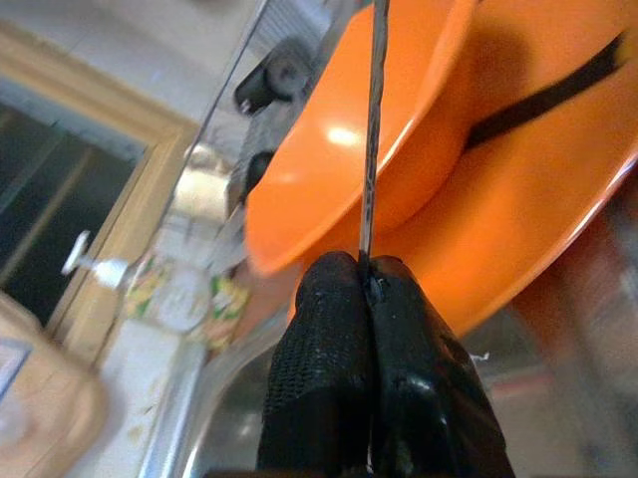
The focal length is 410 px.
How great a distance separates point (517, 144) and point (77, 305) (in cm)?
54.1

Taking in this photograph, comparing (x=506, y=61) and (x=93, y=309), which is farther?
(x=93, y=309)

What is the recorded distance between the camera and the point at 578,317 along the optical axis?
0.120m

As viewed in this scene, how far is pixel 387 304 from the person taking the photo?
0.074 metres

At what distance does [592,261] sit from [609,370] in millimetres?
33

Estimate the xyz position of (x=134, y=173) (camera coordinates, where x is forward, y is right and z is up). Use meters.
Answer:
(0.685, -0.323, 0.116)

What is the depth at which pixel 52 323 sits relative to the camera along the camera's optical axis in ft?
1.667

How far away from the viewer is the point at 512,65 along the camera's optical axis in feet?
0.626

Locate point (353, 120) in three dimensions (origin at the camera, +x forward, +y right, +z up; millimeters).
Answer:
(290, 22, 87)

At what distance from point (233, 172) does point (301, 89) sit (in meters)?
0.141

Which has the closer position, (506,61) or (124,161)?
(506,61)

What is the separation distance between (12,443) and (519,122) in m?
0.498

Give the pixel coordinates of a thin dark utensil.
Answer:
(374, 128)

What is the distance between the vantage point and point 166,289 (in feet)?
1.369

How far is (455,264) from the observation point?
164 millimetres

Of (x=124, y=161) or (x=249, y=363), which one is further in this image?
(x=124, y=161)

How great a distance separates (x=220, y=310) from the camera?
0.438 m

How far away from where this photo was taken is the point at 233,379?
1.272ft
